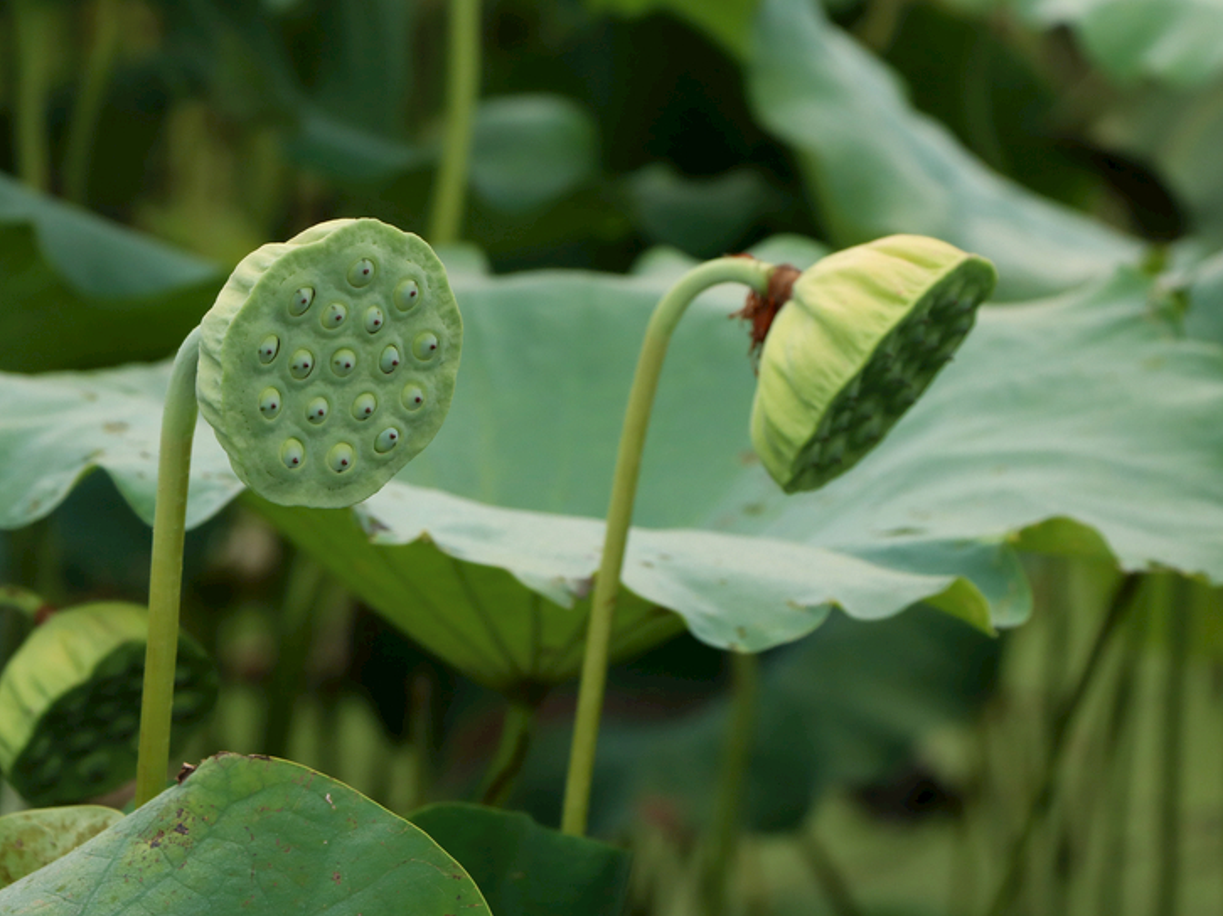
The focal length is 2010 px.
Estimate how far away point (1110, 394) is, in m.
0.957
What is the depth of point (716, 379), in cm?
102.6
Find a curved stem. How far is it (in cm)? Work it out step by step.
Position in the image: (624, 516)
Edges: (561, 827), (696, 268)
Size in pixels = √((696 - 561)² + (827 - 268)²) = 575 px
Physical size ≈ 20.3 cm
Distance from the camera = focal length · physical size / size in pixels = 2010 · 20.3 / 575 = 71.0 cm
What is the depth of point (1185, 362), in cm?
96.4
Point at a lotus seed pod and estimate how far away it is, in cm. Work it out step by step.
Position in the image: (329, 334)
Edges: (256, 492), (398, 229)
Size in pixels = √((398 - 256)² + (492 - 229)²) = 299 px
Physical size ≈ 8.9 cm
Distance from the camera = focal length · physical size / size in pixels = 2010 · 8.9 / 299 = 59.8 cm
